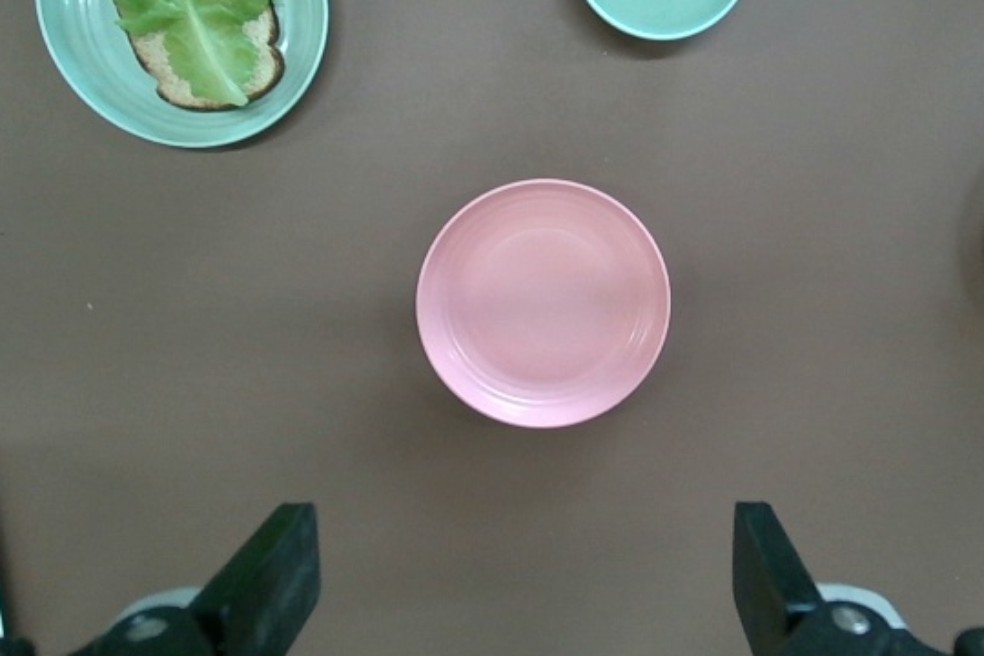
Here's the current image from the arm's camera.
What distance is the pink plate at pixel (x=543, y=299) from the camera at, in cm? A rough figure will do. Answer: 57 centimetres
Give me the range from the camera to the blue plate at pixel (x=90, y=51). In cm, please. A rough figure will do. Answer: 51 centimetres
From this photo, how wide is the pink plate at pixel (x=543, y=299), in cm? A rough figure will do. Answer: 20 centimetres
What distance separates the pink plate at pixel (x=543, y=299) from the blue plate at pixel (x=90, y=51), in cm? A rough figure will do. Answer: 38 centimetres
